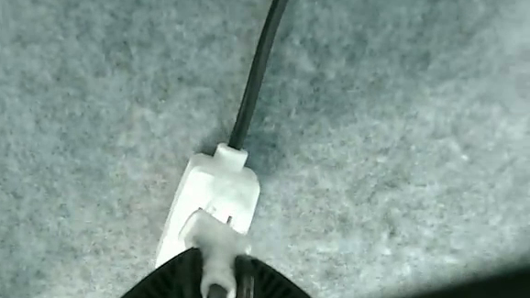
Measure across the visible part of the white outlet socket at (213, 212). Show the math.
Real size ≈ 2.8 cm
Edge pixels: (174, 199), (249, 225)
Size in pixels = √((249 − 174)² + (225 − 199)²) = 79 px
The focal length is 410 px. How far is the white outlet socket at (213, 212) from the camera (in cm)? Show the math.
Depth = focal length × real size ÷ size in pixels = 410 × 2.8 ÷ 79 = 14.5 cm
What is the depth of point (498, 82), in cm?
15.6
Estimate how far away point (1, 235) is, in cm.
17.4
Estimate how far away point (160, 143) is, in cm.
16.1
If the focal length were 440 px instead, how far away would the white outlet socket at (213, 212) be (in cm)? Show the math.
Depth = focal length × real size ÷ size in pixels = 440 × 2.8 ÷ 79 = 15.6 cm
